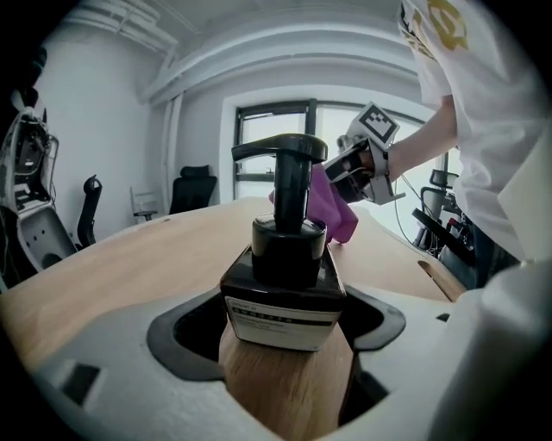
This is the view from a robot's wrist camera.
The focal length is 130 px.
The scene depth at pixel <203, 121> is 45 in.
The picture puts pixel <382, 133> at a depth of 6 in.
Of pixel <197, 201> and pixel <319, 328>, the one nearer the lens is pixel <319, 328>.
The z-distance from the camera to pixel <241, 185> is 63 in.
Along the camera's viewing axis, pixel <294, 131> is 50 in out.
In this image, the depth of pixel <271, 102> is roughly 46 in.
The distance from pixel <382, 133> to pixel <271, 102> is 64 in.
